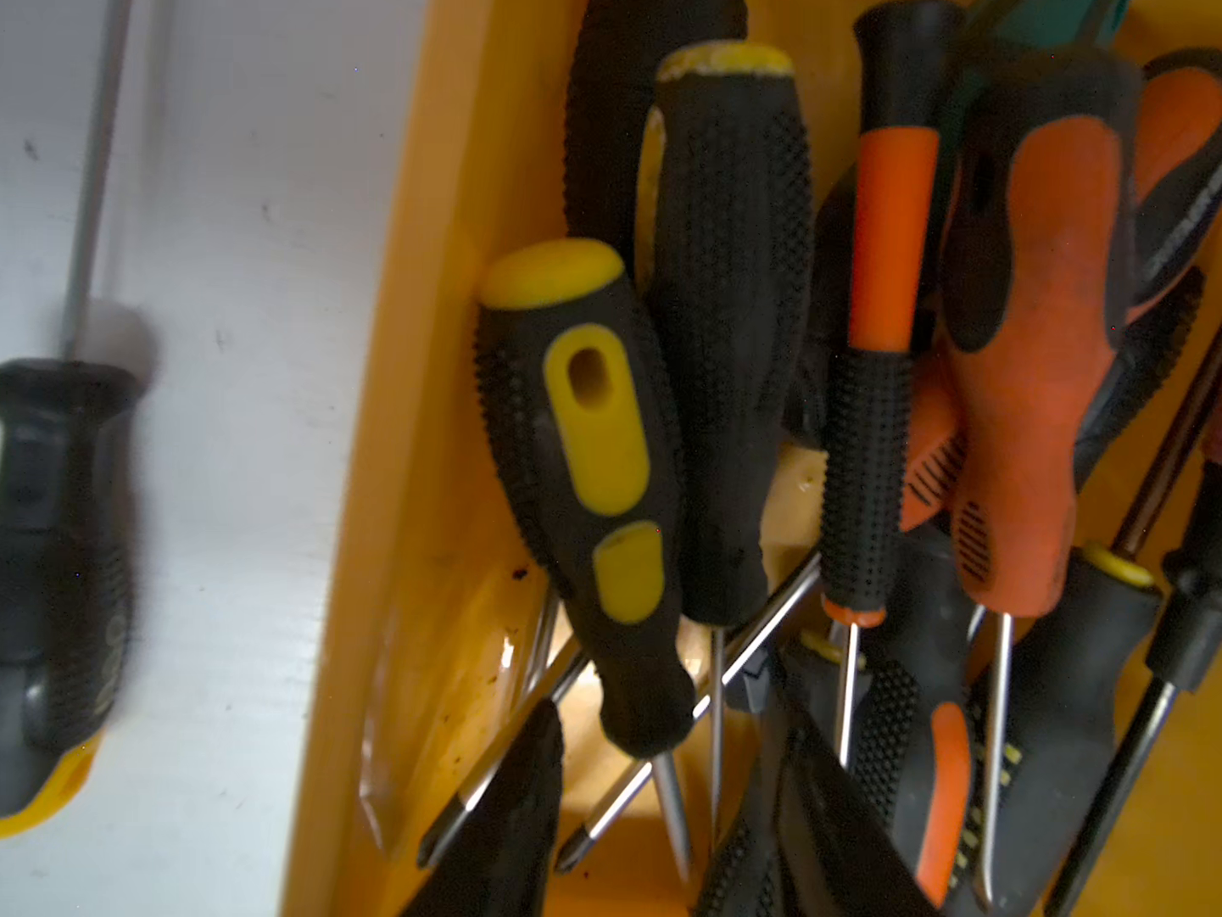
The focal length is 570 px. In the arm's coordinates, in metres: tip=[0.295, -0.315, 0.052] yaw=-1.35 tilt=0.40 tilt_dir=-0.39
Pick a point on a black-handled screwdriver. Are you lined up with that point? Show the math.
Black-handled screwdriver: pixel (25, 650)
Going straight down, the gripper lands at: (664, 720)
Error right in the picture ≈ -0.101 m
Error up in the picture ≈ 0.013 m
Picture right, in the arm's axes = (cos(yaw), sin(yaw)) = (cos(-1.35), sin(-1.35)) = (0.219, -0.976)
Picture up, in the arm's axes = (-sin(yaw), cos(yaw)) = (0.976, 0.219)
Move = error right · picture right + error up · picture up = -0.101 · (0.219, -0.976) + 0.013 · (0.976, 0.219) = (-0.009, 0.101) m
Target = tip + move = (0.295, -0.315) + (-0.009, 0.101) = (0.286, -0.214) m
Distance to move = √((-0.009)² + 0.101²) = 0.101 m
Lined up (within 0.02 m)? 0.101 ≥ 0.02, so no
